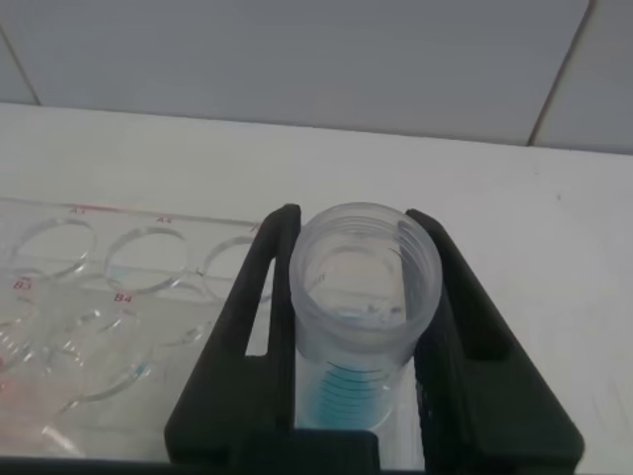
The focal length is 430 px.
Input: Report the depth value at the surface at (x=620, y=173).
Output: 30 cm
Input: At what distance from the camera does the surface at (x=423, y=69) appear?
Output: 29 cm
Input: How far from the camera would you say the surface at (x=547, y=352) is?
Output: 21 cm
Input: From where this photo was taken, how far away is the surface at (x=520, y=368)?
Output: 7 cm
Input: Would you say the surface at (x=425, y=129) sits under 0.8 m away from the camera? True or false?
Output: True
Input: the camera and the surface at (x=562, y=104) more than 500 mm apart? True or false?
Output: False
